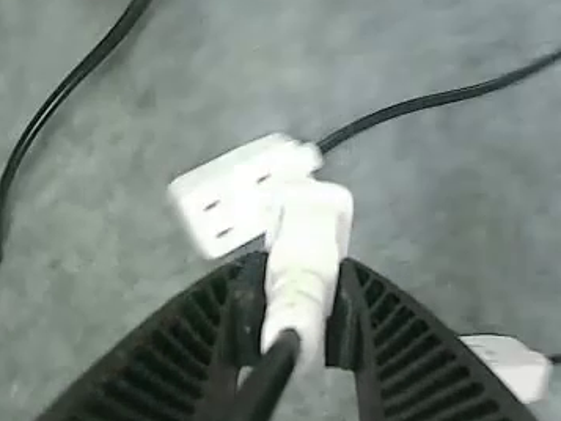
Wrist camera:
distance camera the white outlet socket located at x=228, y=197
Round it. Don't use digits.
Twenty-six centimetres.
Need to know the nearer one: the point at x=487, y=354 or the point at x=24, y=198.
The point at x=24, y=198.
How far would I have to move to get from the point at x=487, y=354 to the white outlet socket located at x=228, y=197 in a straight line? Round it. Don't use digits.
Fourteen centimetres.
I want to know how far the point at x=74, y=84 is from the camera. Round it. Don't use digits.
Twenty-six centimetres.
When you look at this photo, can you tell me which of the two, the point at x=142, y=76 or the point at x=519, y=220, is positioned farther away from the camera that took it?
The point at x=519, y=220.
